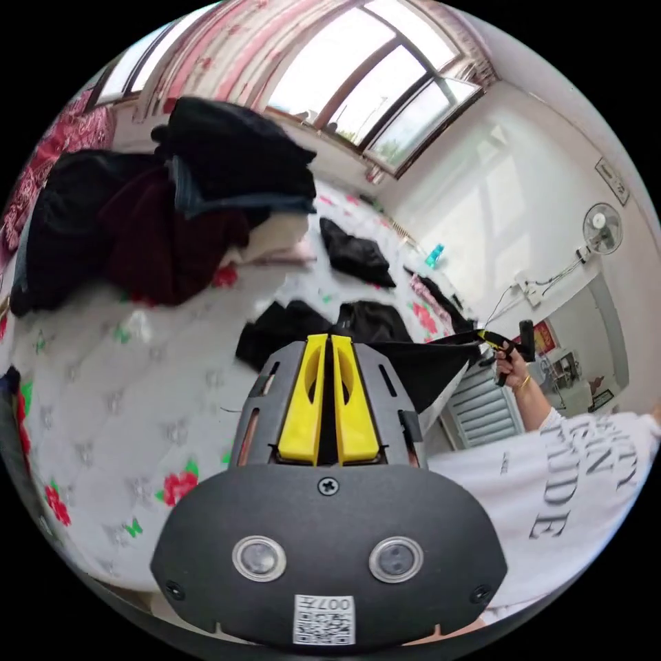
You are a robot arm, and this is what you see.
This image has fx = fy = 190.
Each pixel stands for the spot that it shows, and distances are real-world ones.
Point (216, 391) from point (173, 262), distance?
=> 1.0 feet.
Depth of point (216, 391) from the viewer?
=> 1.1 feet.
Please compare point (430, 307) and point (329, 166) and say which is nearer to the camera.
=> Point (430, 307).
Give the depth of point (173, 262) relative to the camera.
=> 1.1 feet.
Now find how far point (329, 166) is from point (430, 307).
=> 5.8 feet.
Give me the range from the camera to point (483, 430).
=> 5.2 feet.
